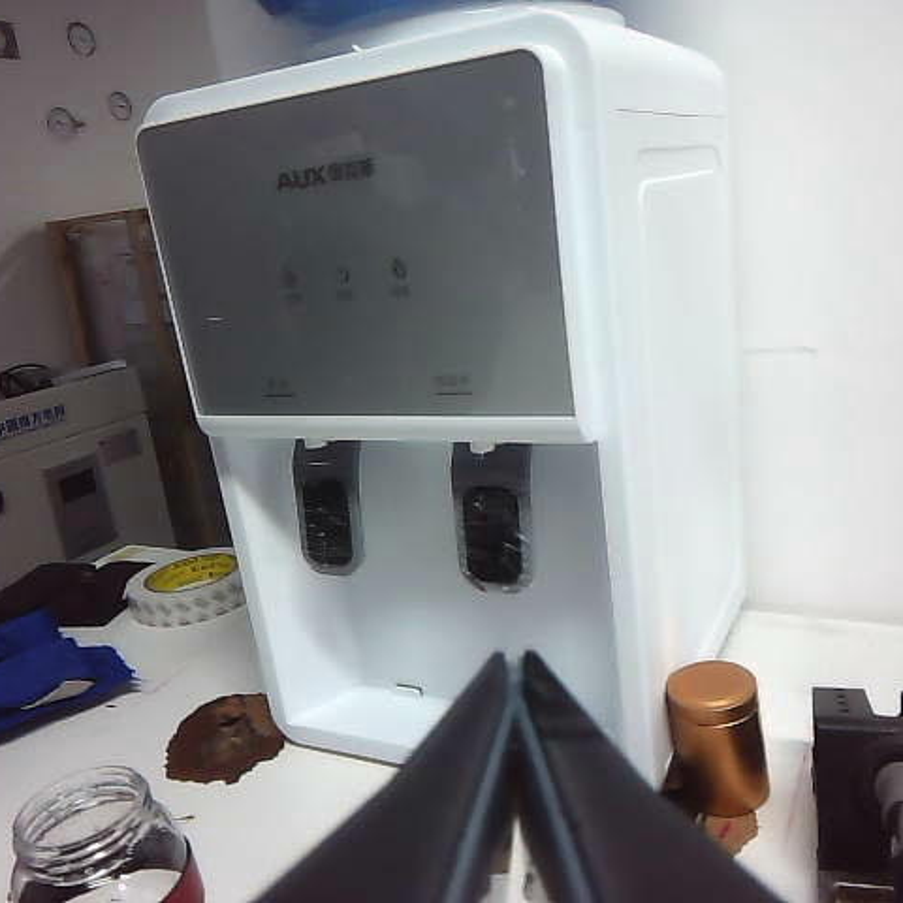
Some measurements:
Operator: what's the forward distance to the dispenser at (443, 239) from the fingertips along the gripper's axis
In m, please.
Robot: Approx. 0.297 m.
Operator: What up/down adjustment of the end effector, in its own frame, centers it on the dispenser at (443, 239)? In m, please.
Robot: Down by 0.033 m.
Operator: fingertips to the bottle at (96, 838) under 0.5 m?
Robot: yes
